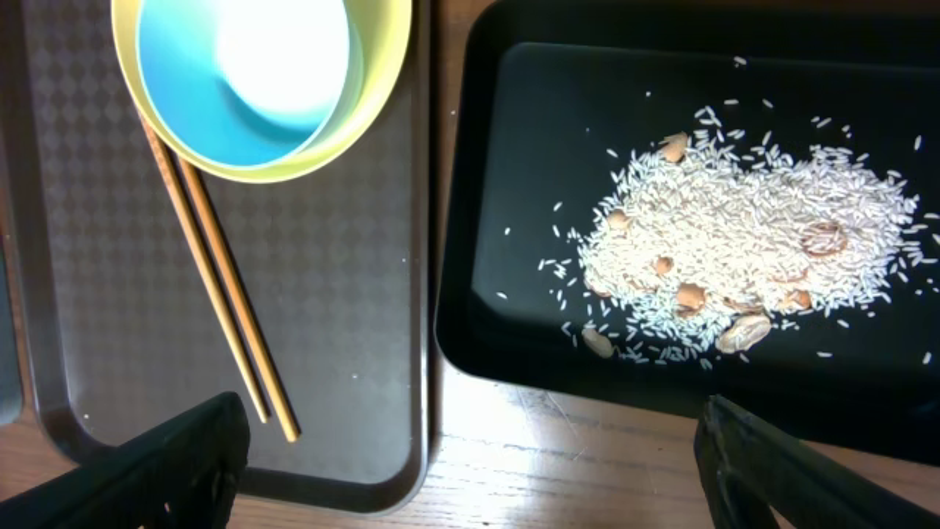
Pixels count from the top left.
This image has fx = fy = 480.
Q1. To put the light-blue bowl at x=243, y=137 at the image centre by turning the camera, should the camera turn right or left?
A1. left

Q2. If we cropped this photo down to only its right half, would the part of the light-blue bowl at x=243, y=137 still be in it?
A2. no

